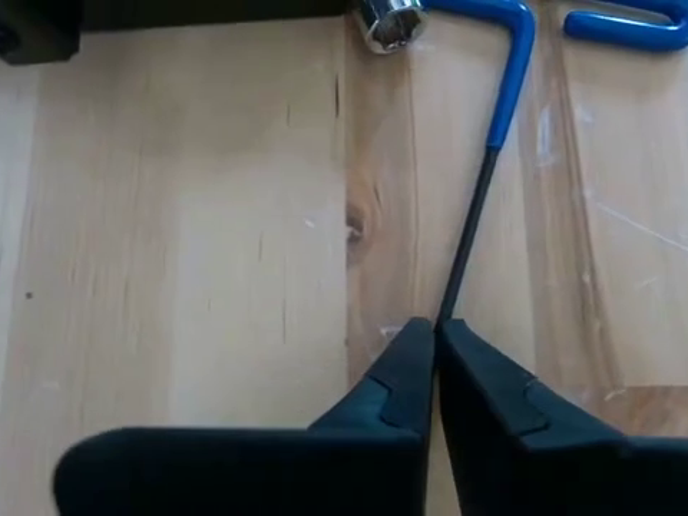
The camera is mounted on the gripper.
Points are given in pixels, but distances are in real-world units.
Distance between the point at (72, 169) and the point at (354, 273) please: 2.8 in
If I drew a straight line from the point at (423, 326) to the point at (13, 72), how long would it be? 4.6 in
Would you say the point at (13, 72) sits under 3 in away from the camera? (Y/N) N
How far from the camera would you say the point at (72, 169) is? 4.4 in
